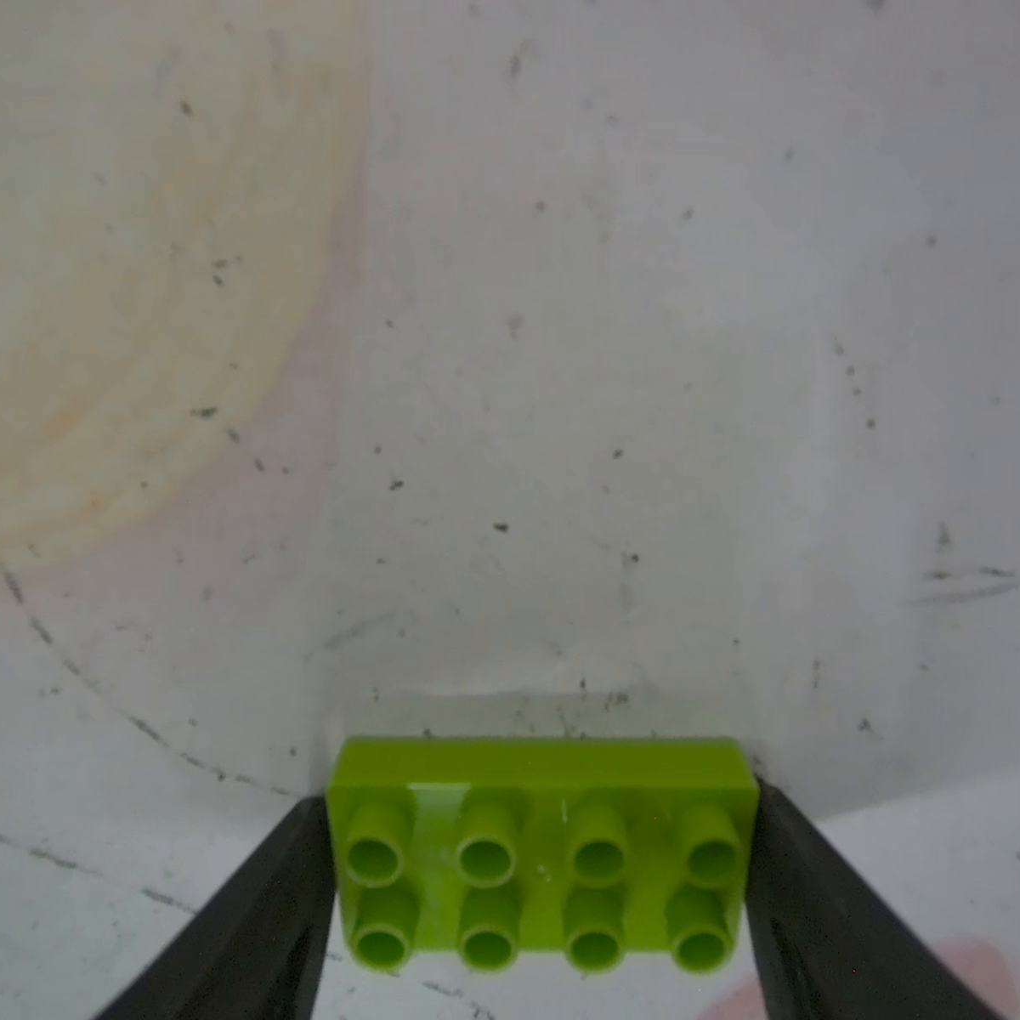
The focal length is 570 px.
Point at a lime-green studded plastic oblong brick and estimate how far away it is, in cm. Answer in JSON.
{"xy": [507, 847], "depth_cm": 8.2}
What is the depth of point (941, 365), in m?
0.076
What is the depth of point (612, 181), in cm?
7.0
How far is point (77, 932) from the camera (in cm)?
10.4
